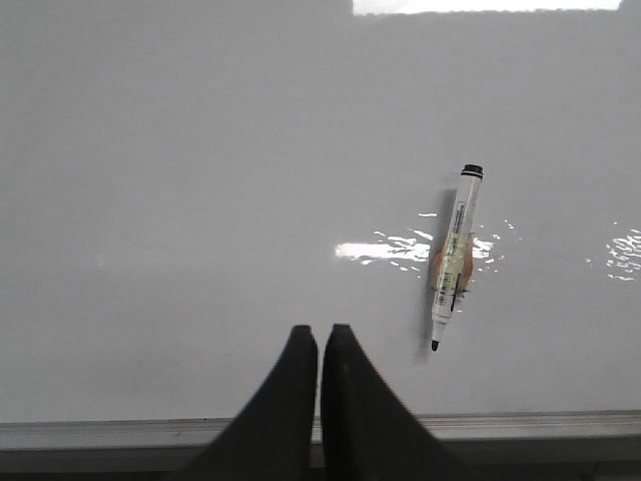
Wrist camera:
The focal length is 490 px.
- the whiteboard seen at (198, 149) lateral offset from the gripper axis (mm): left: 91
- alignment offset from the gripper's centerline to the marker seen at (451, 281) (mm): right: 97, down: 94
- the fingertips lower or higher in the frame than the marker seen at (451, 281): lower
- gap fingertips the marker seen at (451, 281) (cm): 25.8
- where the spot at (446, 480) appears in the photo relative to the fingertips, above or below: below
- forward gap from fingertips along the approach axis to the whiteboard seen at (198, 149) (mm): 283
